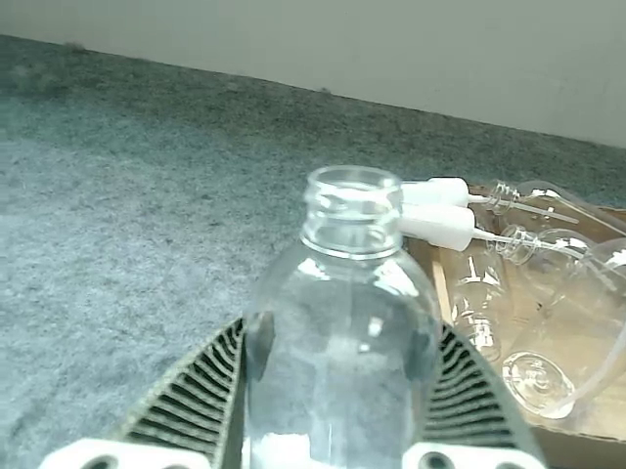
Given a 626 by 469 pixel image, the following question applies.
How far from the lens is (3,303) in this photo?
0.222 meters

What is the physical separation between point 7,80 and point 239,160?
8.65 inches

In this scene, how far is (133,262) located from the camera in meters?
0.254

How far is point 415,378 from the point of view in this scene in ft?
0.334

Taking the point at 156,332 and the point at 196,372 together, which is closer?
the point at 196,372

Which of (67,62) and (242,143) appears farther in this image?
(67,62)

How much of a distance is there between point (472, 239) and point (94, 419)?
20.3 cm

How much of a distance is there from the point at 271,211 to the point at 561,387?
0.202 metres

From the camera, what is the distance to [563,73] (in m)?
0.412

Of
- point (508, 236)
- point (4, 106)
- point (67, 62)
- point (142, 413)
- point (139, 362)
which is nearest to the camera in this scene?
point (142, 413)

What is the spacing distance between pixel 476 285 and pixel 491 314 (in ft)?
0.053

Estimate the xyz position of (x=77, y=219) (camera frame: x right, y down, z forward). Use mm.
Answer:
(-152, -10, 272)

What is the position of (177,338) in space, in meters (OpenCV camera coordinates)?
(-0.074, 0.052, 0.224)

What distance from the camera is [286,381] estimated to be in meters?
0.102

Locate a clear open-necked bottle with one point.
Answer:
(337,332)

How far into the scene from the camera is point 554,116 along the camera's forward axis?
440 millimetres

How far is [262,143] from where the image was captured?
365 mm

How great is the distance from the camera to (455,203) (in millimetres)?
239
